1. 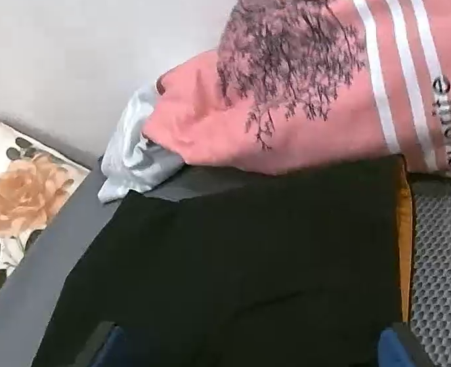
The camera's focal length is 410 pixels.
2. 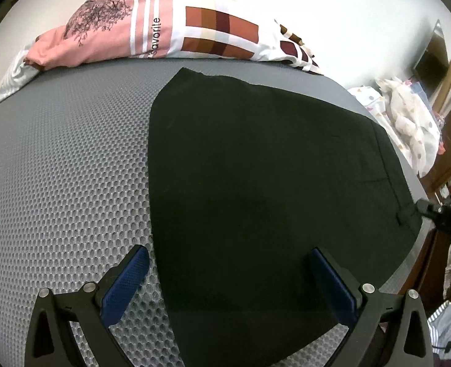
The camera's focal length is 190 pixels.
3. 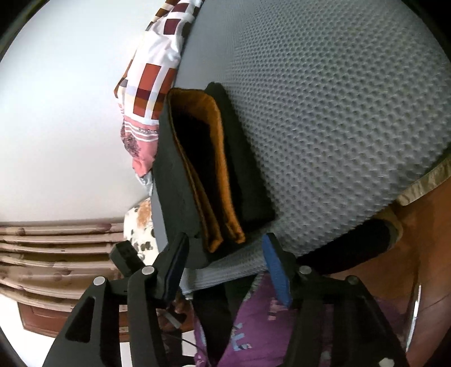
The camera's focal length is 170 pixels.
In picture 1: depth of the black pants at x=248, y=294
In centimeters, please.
about 22.8 cm
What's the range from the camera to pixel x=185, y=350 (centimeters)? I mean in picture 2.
about 7.3 cm
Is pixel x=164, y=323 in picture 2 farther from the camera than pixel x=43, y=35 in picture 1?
nope
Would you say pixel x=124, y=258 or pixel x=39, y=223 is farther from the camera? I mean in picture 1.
pixel x=39, y=223
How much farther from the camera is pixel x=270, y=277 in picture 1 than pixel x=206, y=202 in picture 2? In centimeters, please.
11.5 cm
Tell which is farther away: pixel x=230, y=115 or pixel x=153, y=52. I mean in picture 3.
pixel x=153, y=52
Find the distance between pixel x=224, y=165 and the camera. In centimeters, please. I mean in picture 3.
about 15.3 cm
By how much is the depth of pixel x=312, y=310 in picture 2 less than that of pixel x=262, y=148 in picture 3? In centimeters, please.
5.8 cm
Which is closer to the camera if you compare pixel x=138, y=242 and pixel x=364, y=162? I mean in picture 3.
pixel x=364, y=162
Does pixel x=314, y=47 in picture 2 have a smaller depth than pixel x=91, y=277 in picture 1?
nope
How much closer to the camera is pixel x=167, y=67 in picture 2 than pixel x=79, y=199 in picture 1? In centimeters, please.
29.3 cm
